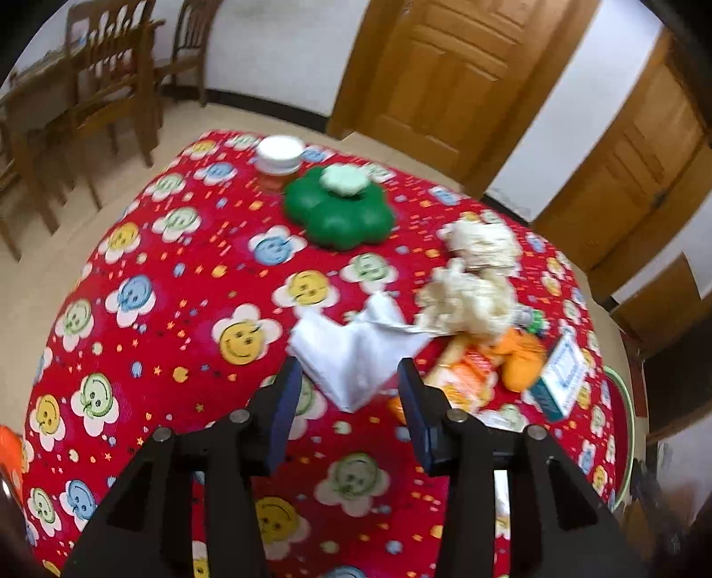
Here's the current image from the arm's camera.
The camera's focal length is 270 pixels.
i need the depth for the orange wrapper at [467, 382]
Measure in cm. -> 15.1 centimeters.
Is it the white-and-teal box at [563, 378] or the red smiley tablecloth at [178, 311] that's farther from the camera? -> The white-and-teal box.
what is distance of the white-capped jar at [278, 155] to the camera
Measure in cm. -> 19.6 centimeters.
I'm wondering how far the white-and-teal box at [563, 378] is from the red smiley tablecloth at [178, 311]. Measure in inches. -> 11.8 inches.
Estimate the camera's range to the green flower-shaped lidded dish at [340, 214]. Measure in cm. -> 20.0 centimeters.
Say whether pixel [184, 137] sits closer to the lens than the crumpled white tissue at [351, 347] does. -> Nope.
